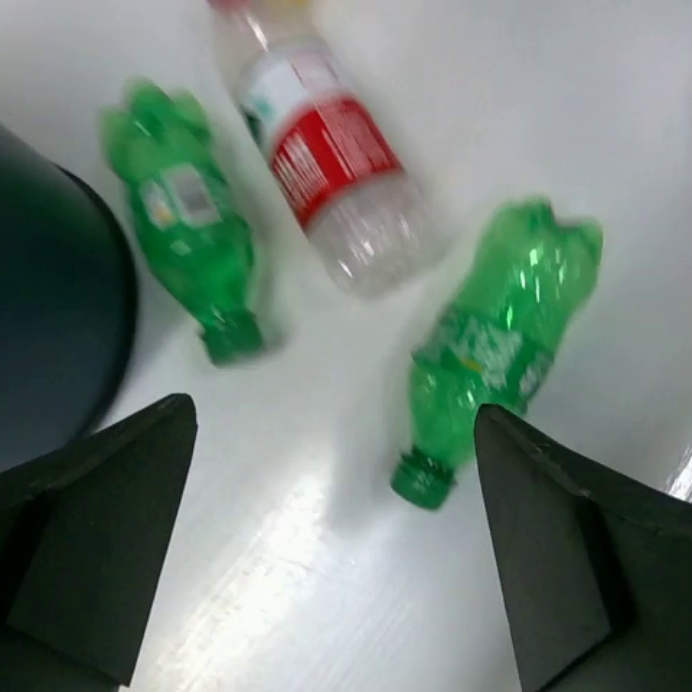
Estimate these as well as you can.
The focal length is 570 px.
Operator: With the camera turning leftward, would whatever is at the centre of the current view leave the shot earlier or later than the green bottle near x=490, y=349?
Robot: Later
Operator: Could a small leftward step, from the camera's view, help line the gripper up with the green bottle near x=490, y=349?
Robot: No
